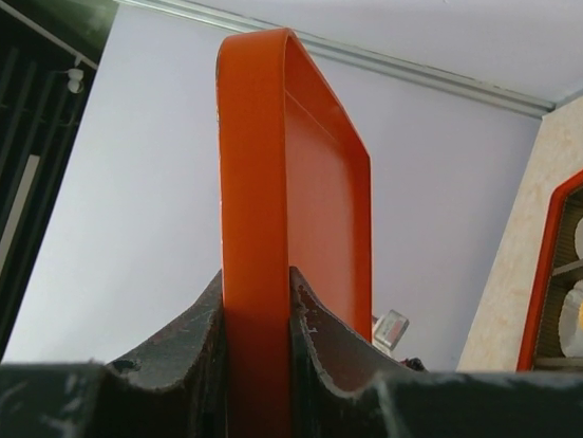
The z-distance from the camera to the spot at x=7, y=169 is 237 cm.
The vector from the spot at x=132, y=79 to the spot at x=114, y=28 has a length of 13 cm.
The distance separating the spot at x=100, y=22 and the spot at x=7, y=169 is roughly 97 cm.
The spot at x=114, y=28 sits 99 cm from the camera.
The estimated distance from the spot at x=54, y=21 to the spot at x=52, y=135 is 69 cm.
